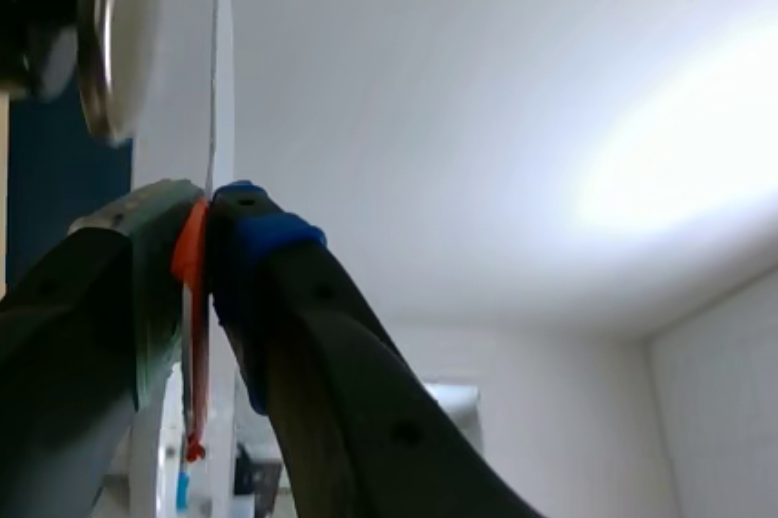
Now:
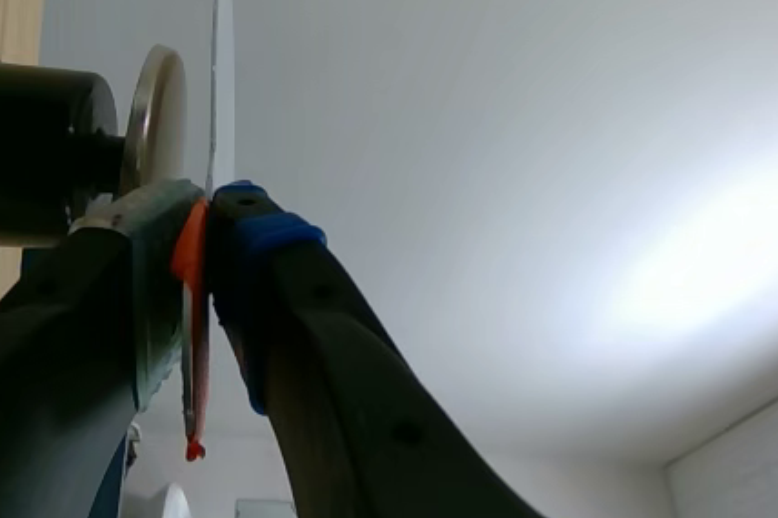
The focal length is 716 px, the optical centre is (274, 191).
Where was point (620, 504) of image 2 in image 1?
[602, 376]
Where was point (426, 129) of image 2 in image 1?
[427, 6]
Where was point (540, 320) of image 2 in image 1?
[535, 203]
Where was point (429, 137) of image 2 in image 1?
[431, 14]
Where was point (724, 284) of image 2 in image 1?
[720, 167]
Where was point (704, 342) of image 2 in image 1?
[695, 224]
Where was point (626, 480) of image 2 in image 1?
[608, 355]
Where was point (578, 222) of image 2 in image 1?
[579, 104]
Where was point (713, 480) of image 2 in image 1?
[692, 354]
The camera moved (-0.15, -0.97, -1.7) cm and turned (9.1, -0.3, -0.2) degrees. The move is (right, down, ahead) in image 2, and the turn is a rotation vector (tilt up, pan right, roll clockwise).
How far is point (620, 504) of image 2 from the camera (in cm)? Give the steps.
Same point in image 1: (602, 376)
Lens distortion: small
With the camera's turn undone = (602, 376) rotated by (-9.1, 0.3, 0.2) degrees = (624, 506)
Parallax in x = 624 - 620 = 4 px, too small to triangulate
Depth ≈ 256.7 cm
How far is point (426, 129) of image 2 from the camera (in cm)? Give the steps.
Same point in image 1: (427, 6)
Lens distortion: small
With the camera's turn undone = (427, 6) rotated by (-9.1, 0.3, 0.2) degrees = (427, 124)
Parallax in y = 124 - 129 = -5 px, too small to triangulate
Depth ≈ 132.6 cm
